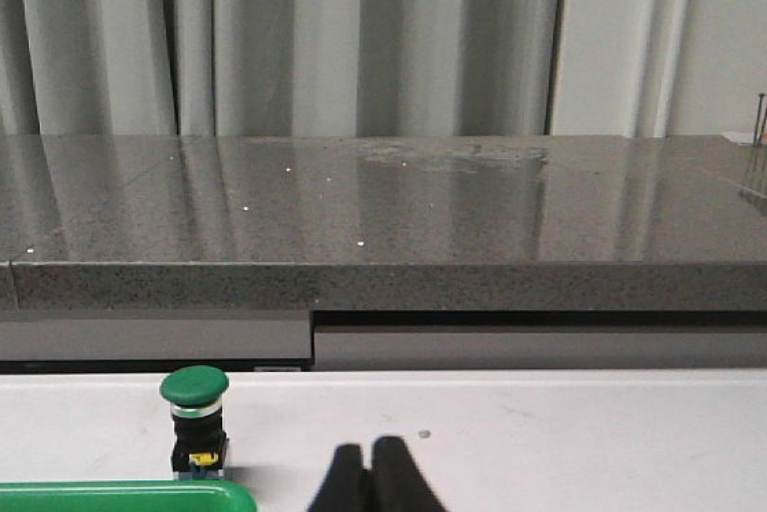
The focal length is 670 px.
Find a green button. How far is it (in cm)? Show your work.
Location: (192, 385)
Edge pixels: (160, 390), (228, 381)
Span in the image = √((228 - 160)² + (390 - 381)²) = 69 px
Physical span ≈ 3.8 cm
Depth = focal length × physical span / span in the image = 670 × 3.8 / 69 = 36.9 cm
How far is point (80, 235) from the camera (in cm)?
58.9
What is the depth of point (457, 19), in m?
1.01
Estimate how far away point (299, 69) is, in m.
1.09
